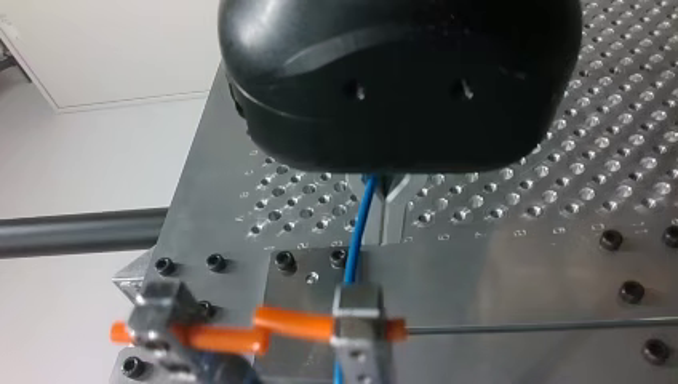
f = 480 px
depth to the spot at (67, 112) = 1.697 m.
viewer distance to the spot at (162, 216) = 0.355 m.
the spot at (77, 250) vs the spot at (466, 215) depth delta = 0.084 m.
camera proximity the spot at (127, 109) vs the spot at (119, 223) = The spot at (119, 223).
